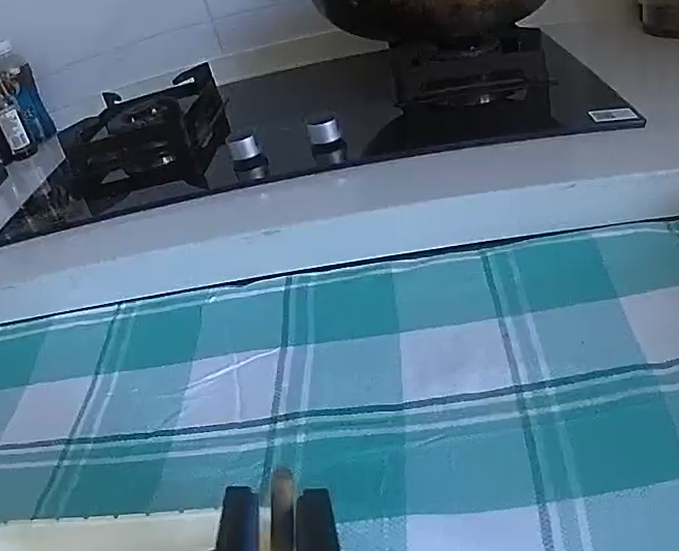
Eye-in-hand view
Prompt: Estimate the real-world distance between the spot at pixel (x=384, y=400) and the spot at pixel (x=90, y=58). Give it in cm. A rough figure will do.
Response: 90

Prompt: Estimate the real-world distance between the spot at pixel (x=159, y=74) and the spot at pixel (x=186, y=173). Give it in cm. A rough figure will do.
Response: 44

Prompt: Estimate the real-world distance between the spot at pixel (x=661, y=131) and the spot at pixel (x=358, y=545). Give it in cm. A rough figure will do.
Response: 48

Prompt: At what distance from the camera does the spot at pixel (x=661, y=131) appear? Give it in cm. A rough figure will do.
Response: 56

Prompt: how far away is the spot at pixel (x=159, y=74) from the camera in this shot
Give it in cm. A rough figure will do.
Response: 105

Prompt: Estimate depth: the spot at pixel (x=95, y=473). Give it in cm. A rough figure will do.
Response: 42

